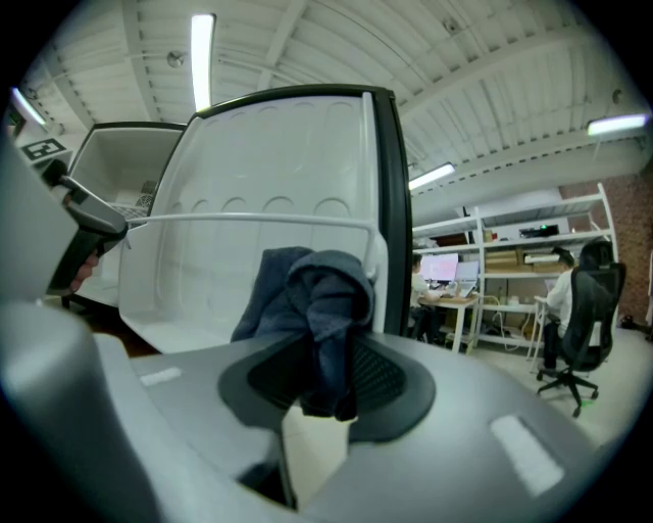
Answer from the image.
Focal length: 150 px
Would you say the white rail at (255, 219) or the bunched dark blue cloth at (318, 290) is farther from the camera?
the white rail

Tell me if the surface at (417, 233) is beyond 50 inches from the camera. Return a boolean.
true

Camera-to-surface at (199, 153) range?
7.5 inches

Checking: how far is the surface at (255, 300) from my camera right now?
4.2 inches

What's farther from the viewpoint: the surface at (202, 212) or the surface at (469, 269)?
the surface at (469, 269)

